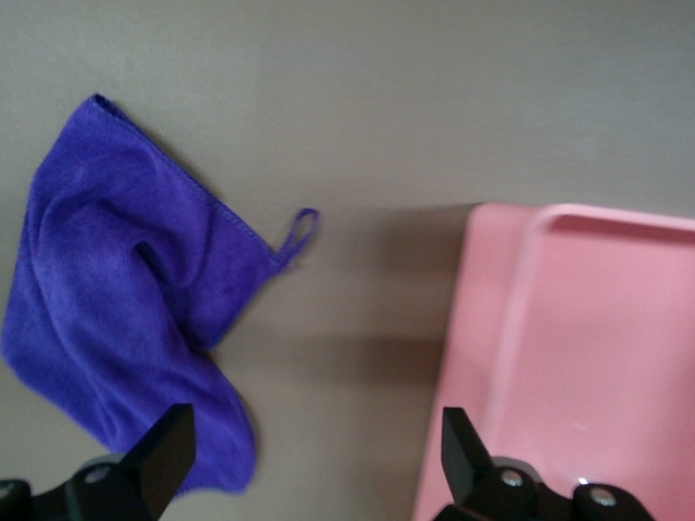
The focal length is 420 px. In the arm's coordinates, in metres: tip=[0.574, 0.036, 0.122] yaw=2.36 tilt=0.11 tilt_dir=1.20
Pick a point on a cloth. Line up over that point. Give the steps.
Cloth: at (138, 268)
Spot straight below the gripper: (324, 313)
Error right in the picture ≈ -0.103 m
Error up in the picture ≈ 0.041 m
Picture right, in the arm's axes = (cos(yaw), sin(yaw)) = (cos(2.36), sin(2.36)) = (-0.710, 0.704)
Picture up, in the arm's axes = (-sin(yaw), cos(yaw)) = (-0.704, -0.710)
Move = error right × picture right + error up × picture up = -0.103 × (-0.710, 0.704) + 0.041 × (-0.704, -0.710) = (0.044, -0.102) m
Target = tip + move = (0.574, 0.036) + (0.044, -0.102) = (0.618, -0.066) m
Length of the move = √(0.044² + (-0.102)²) = 0.111 m
Already lined up (within 0.02 m)? 0.111 ≥ 0.02, so no
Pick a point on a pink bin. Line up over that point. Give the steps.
Pink bin: at (568, 364)
Spot straight below the gripper: (324, 313)
Error right in the picture ≈ 0.171 m
Error up in the picture ≈ -0.043 m
Picture right, in the arm's axes = (cos(yaw), sin(yaw)) = (cos(2.36), sin(2.36)) = (-0.710, 0.704)
Picture up, in the arm's axes = (-sin(yaw), cos(yaw)) = (-0.704, -0.710)
Move = error right × picture right + error up × picture up = 0.171 × (-0.710, 0.704) + (-0.043) × (-0.704, -0.710) = (-0.091, 0.151) m
Target = tip + move = (0.574, 0.036) + (-0.091, 0.151) = (0.483, 0.187) m
Length of the move = √((-0.091)² + 0.151²) = 0.176 m
Already lined up (within 0.02 m)? 0.176 ≥ 0.02, so no
